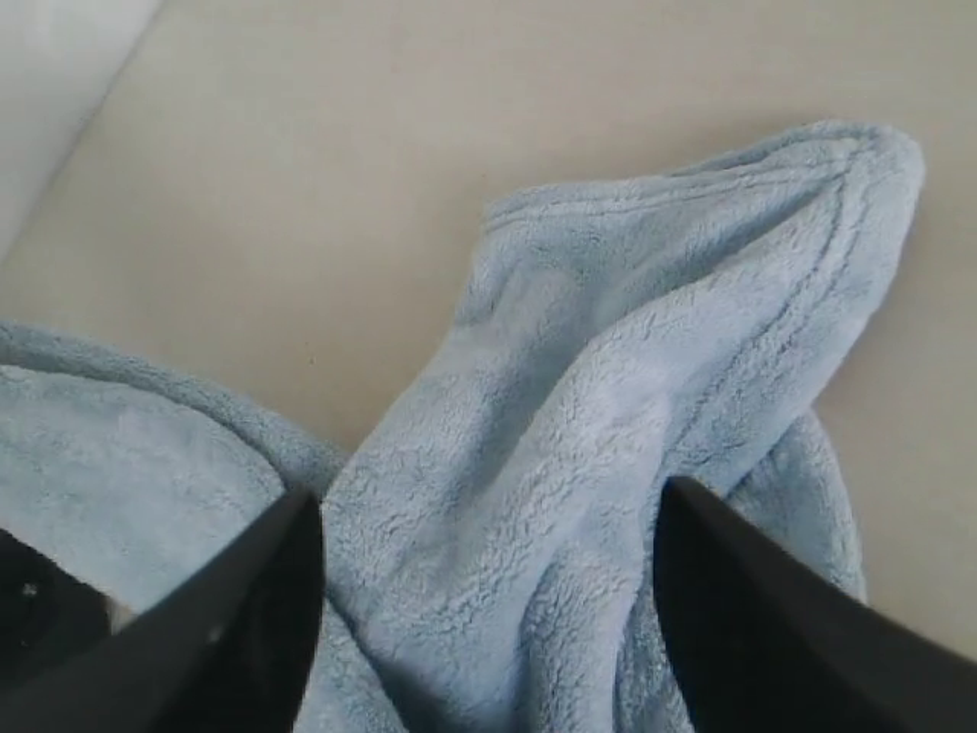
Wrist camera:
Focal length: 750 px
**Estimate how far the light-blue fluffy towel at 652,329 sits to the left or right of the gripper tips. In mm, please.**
Right: 58 millimeters.

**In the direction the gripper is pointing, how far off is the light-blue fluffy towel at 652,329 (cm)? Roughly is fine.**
13 centimeters.

